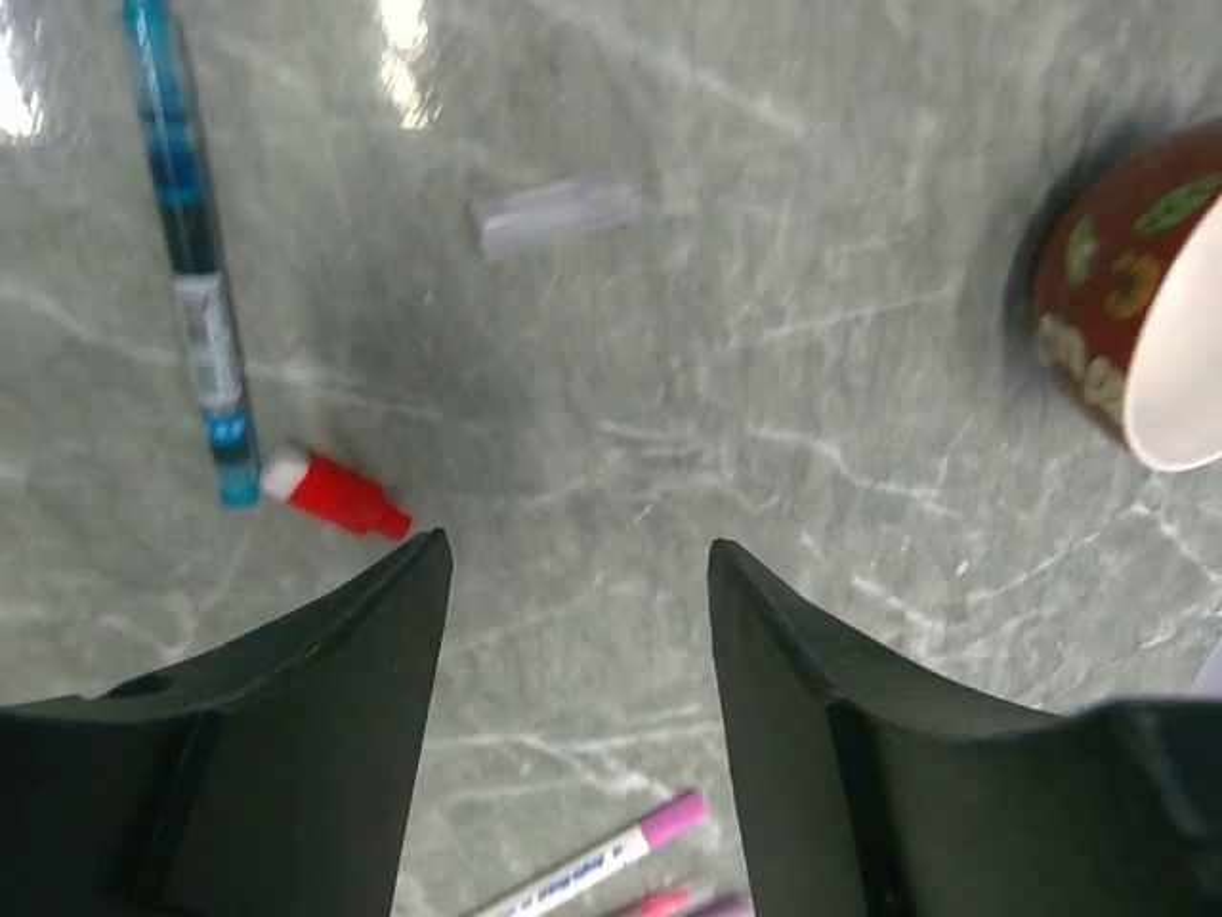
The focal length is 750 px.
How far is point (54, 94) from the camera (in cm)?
14.5
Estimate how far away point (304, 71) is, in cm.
15.9
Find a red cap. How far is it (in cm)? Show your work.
Location: (340, 493)
Edge pixels: (268, 463), (411, 527)
Apparent size = √((411 − 268)² + (527 − 463)²) = 157 px
Real size ≈ 4.2 cm
Distance from the camera = focal length × real size ÷ apparent size = 750 × 4.2 ÷ 157 = 20.1 cm
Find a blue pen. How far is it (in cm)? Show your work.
Location: (193, 251)
Edge pixels: (168, 256), (223, 247)
Apparent size = √((223 − 168)² + (256 − 247)²) = 56 px
Real size ≈ 1.2 cm
Distance from the camera = focal length × real size ÷ apparent size = 750 × 1.2 ÷ 56 = 16.1 cm
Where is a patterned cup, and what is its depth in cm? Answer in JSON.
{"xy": [1127, 287], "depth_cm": 21.3}
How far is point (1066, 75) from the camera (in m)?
0.24
